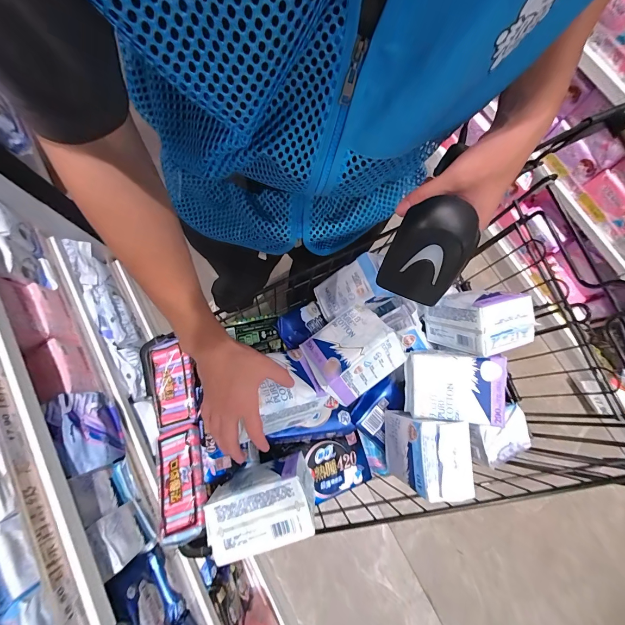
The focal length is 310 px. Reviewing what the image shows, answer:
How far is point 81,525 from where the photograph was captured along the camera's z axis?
0.54m

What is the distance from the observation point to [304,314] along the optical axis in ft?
1.78

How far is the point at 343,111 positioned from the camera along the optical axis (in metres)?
0.25

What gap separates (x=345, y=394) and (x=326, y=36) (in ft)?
1.29

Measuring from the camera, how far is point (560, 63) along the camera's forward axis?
0.25 meters

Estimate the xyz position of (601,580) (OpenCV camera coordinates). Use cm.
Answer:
(102.2, 94.9, 109.7)

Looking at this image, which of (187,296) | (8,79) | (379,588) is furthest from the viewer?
(379,588)

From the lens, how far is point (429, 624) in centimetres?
105.8

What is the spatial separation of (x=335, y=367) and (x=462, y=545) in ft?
3.81

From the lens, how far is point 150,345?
0.48 metres

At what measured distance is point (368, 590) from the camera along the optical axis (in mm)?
1067

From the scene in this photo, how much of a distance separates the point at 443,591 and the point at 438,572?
0.171 feet

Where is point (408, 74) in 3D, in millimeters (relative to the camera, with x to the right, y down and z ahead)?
(68, -168, 220)

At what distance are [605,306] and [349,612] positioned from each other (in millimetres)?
1354

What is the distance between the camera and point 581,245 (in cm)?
101.7

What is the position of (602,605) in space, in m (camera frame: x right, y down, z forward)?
(1.011, 1.020, 1.081)

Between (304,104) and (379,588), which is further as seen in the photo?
(379,588)

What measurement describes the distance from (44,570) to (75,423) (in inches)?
9.65

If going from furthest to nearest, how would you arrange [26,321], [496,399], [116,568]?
[26,321] → [116,568] → [496,399]

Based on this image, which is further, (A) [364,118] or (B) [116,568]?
(B) [116,568]

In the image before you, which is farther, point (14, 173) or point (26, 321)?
point (14, 173)

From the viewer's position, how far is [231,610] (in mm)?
754

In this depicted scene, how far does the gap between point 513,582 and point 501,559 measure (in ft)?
0.53
